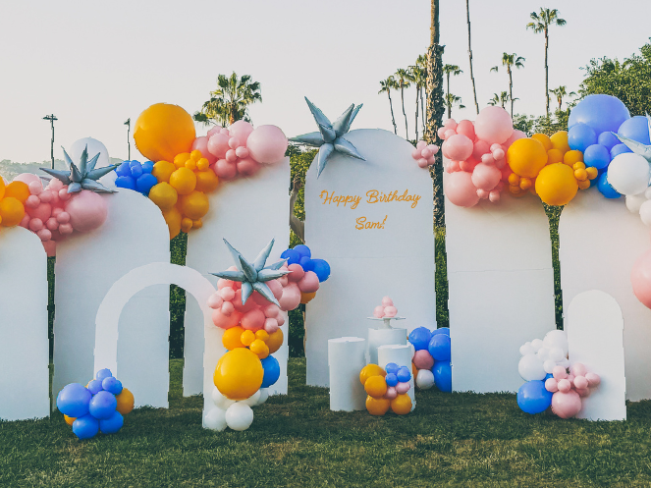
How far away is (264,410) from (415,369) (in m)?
1.79

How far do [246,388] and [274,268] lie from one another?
0.97m

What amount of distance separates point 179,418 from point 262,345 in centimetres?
114

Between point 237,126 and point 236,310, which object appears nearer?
point 236,310

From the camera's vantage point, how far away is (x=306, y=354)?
753 cm

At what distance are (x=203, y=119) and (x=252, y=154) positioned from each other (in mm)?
12859

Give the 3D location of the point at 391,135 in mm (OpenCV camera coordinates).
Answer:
(700, -1144, 7414)

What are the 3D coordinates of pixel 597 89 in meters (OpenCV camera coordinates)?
(7.10, -4.03, 18.04)

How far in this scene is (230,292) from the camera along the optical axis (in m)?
5.34

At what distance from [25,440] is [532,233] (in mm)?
4806

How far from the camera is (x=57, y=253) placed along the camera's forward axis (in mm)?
6529

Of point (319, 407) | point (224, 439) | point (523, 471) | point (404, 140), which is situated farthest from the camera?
point (404, 140)

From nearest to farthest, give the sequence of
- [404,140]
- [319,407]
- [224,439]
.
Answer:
1. [224,439]
2. [319,407]
3. [404,140]

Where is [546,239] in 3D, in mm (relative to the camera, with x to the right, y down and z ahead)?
(2196, -48, 6885)

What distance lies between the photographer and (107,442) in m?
4.97

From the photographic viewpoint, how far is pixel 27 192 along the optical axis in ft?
20.0

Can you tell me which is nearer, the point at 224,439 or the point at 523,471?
the point at 523,471

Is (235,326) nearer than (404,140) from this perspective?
Yes

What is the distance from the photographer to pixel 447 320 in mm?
10408

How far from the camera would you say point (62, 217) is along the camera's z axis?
6.18 m

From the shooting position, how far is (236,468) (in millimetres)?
4297

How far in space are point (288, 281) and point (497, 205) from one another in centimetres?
225

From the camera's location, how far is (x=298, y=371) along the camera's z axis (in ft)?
28.9
